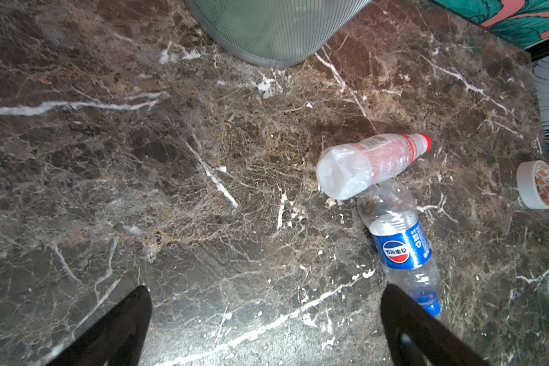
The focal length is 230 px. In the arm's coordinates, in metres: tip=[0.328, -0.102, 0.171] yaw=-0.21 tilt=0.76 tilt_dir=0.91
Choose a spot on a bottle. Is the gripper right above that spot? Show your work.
Bottle: at (352, 165)
Where the gripper would land: (202, 249)
Error right in the picture ≈ 0.139 m
Error up in the picture ≈ 0.078 m
Picture right, in the arm's axes = (cos(yaw), sin(yaw)) = (cos(-0.21), sin(-0.21)) = (0.978, -0.208)
Picture up, in the arm's axes = (-sin(yaw), cos(yaw)) = (0.208, 0.978)
Move = error right × picture right + error up × picture up = 0.139 × (0.978, -0.208) + 0.078 × (0.208, 0.978) = (0.152, 0.047) m
New position = tip + move = (0.328, -0.102) + (0.152, 0.047) = (0.480, -0.055) m
Distance to move = √(0.152² + 0.047²) = 0.159 m
Lined up (within 0.02 m)? 0.159 ≥ 0.02, so no
